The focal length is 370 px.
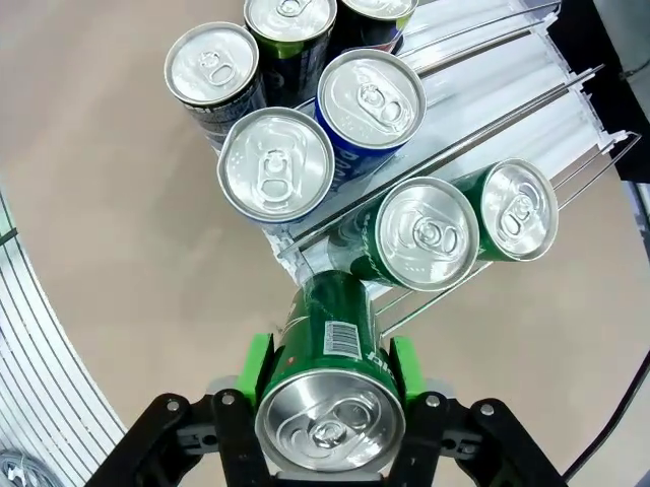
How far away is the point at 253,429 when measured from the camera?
90mm

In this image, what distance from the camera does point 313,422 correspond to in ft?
0.33

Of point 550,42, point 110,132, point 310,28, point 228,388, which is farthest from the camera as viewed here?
point 550,42

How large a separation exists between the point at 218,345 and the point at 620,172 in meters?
0.47

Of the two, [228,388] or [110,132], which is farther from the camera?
[110,132]

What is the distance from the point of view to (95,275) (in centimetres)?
28.5

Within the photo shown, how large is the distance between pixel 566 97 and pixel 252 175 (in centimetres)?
35.6

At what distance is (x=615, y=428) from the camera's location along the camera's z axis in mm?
330

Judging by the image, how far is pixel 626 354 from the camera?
32.6 cm

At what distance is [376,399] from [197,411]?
0.05 metres

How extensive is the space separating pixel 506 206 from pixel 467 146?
16.0 cm

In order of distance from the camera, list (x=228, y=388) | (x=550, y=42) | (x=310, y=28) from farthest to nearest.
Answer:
1. (x=550, y=42)
2. (x=310, y=28)
3. (x=228, y=388)

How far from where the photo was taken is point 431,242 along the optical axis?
160 mm

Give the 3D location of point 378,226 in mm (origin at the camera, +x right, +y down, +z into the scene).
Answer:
(24, -12, 160)

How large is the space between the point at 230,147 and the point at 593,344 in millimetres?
409

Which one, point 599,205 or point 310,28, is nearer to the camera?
point 310,28

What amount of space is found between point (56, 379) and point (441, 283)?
1.986ft

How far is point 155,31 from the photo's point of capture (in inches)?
11.10

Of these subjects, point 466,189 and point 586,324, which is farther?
point 586,324

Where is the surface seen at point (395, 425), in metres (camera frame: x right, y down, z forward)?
(0.022, 0.052, 0.101)

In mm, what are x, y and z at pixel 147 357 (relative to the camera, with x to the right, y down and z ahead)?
(-157, 93, 290)

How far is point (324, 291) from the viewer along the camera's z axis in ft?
0.53

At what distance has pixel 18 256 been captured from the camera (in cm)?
44.8
